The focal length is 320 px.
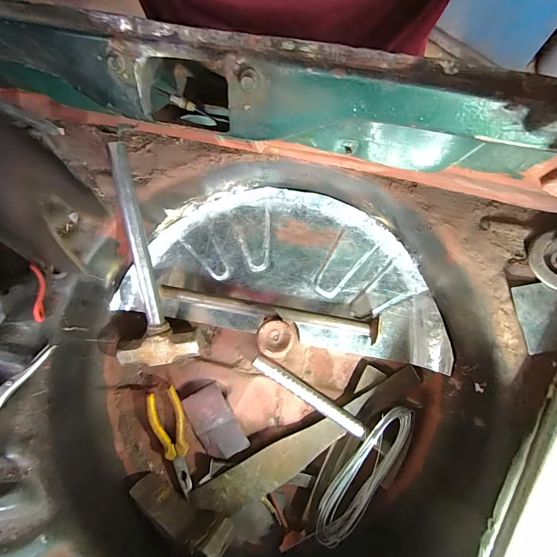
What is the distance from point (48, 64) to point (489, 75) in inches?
13.43

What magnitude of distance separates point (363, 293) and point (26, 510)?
54.3cm

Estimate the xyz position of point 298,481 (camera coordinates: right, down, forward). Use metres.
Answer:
(0.032, 0.322, 0.502)

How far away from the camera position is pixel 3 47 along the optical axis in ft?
0.855

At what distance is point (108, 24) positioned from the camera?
247 mm

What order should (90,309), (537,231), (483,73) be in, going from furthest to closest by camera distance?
(90,309), (537,231), (483,73)

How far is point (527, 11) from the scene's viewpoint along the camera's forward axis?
1245 millimetres

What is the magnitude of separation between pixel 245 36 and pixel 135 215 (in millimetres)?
306

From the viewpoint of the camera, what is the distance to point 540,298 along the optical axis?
41.7cm

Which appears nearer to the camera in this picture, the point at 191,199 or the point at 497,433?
the point at 497,433

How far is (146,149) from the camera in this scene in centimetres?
49.3

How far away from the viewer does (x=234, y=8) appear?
0.258m

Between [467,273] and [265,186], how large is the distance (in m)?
0.351

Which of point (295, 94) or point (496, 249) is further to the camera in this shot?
point (496, 249)

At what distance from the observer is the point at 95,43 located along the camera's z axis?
240 mm

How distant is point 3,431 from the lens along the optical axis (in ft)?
1.315

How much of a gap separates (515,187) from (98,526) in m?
0.700

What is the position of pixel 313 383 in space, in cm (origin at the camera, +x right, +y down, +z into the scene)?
(5.8, 17.2, 52.2)

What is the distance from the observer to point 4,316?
407mm

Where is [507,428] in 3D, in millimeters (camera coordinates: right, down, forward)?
(282, 186, 392)

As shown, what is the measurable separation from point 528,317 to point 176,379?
531 millimetres

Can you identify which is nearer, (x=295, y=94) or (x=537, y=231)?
(x=295, y=94)

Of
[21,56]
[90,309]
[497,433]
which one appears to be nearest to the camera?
[21,56]
